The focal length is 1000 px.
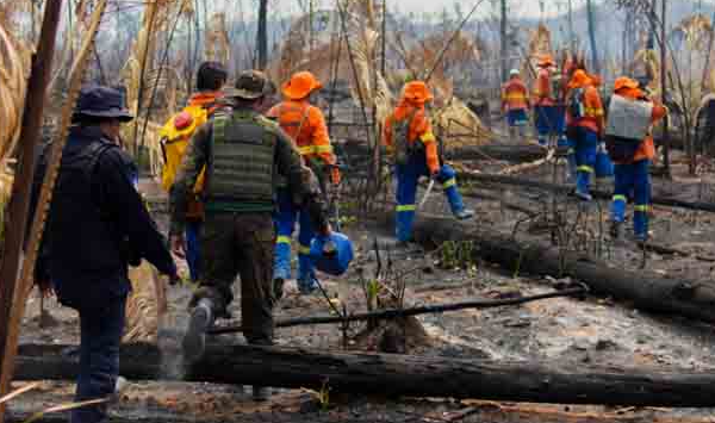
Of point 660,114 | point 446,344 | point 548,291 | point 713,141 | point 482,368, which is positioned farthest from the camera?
point 713,141

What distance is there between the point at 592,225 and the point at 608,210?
1.27m

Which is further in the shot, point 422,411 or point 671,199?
point 671,199

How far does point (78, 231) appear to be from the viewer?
404 cm

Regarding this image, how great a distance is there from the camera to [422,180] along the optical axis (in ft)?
45.5

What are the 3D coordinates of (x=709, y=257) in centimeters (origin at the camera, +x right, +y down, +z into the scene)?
(317, 42, 910)

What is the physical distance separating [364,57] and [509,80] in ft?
32.5

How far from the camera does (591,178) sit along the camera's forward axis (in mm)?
13023

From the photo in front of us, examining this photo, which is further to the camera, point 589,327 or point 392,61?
point 392,61

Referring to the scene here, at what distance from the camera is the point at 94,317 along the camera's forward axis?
163 inches

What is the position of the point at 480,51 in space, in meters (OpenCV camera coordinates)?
(1.97, -2.55, 16.14)

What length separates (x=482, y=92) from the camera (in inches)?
1101

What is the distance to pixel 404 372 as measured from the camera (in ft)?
15.4

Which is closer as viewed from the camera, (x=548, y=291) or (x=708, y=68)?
(x=548, y=291)

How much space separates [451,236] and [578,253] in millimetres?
1528

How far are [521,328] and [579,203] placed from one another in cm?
533

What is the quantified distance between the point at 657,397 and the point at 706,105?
12134mm

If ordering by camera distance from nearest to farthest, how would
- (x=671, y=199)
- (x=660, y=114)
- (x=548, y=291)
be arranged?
(x=548, y=291)
(x=660, y=114)
(x=671, y=199)

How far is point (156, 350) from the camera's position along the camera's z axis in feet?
16.1

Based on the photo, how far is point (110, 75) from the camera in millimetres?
16238

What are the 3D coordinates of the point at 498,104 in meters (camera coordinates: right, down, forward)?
(4.02, -3.05, 28.80)

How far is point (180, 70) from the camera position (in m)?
15.8

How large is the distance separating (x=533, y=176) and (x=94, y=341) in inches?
434
